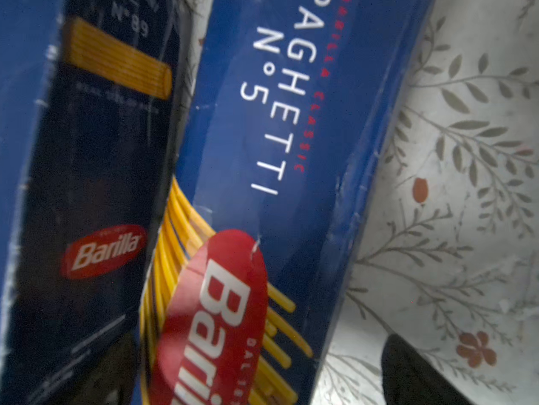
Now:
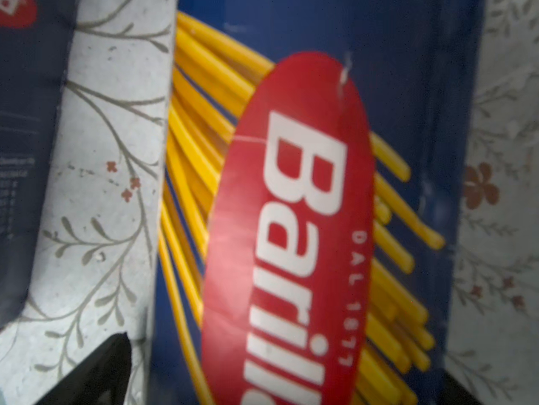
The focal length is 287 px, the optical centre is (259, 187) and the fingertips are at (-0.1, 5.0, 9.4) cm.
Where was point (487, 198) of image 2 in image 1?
[486, 360]
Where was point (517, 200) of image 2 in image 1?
[513, 363]
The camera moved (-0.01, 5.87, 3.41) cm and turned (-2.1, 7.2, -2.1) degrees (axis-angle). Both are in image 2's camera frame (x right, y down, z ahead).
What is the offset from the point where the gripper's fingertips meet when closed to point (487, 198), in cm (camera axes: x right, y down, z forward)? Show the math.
In image 1: (486, 360)
Lens distortion: small, but non-square pixels can throw off triangulation
Depth ≈ 9.1 cm
Right of the camera = (x − centre x) × depth / focal length = (487 − 259) × 9.1 / 287 = 7.2 cm
Down from the camera = (y − centre y) × depth / focal length = (198 − 187) × 9.1 / 287 = 0.3 cm
Offset = (right, down, depth) − fingertips = (7.2, 0.3, 9.1) − (-0.1, 5.0, 9.4) = (7.3, -4.7, -0.3) cm
Is that point where the fingertips would close? no
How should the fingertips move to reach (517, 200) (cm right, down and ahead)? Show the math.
In image 1: (513, 363)
Lens distortion: small, but non-square pixels can throw off triangulation
Depth ≈ 9.0 cm
Right of the camera = (x − centre x) × depth / focal length = (517 − 259) × 9.0 / 287 = 8.1 cm
Down from the camera = (y − centre y) × depth / focal length = (200 − 187) × 9.0 / 287 = 0.4 cm
Offset = (right, down, depth) − fingertips = (8.1, 0.4, 9.0) − (-0.1, 5.0, 9.4) = (8.2, -4.6, -0.4) cm
Is that point where the fingertips would close? no
